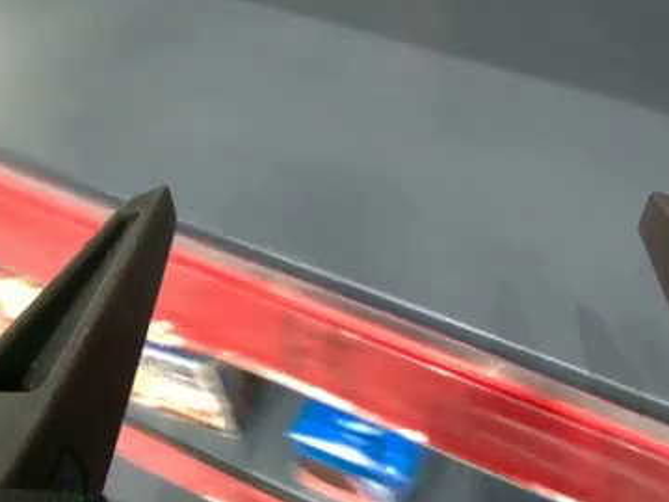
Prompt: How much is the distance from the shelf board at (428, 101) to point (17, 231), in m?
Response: 0.183 m

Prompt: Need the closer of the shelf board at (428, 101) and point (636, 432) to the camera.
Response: point (636, 432)

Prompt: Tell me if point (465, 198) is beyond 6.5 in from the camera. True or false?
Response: true

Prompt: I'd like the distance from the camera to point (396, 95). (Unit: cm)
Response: 26.0 cm

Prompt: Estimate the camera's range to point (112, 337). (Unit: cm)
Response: 9.3 cm

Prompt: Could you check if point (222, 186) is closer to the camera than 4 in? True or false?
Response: false

